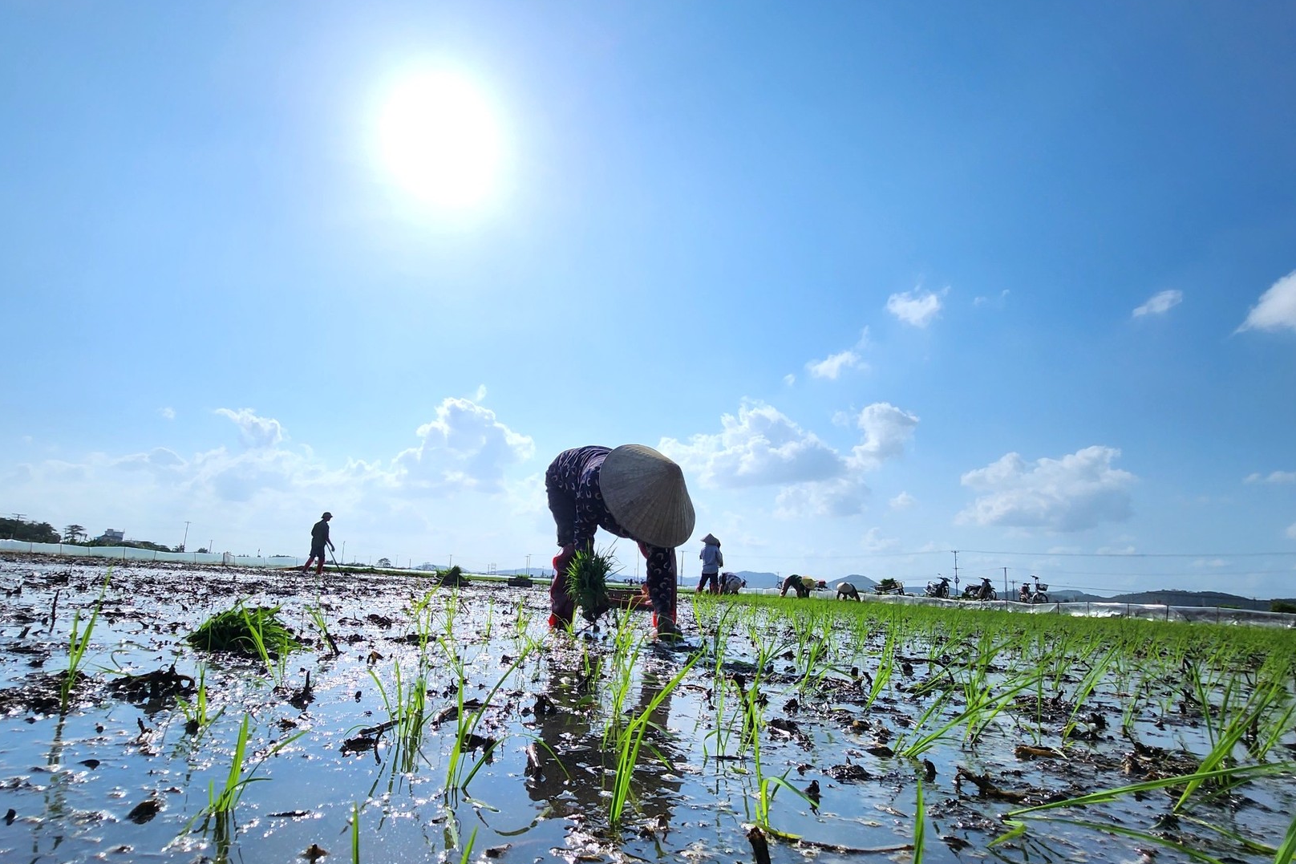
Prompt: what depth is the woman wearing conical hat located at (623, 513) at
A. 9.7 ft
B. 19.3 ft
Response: A. 9.7 ft

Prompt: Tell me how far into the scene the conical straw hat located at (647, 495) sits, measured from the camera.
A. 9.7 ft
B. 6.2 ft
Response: A. 9.7 ft

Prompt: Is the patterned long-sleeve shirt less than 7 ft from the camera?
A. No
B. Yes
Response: A. No

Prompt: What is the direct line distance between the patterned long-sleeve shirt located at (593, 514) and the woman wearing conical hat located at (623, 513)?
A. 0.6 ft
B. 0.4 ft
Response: A. 0.6 ft

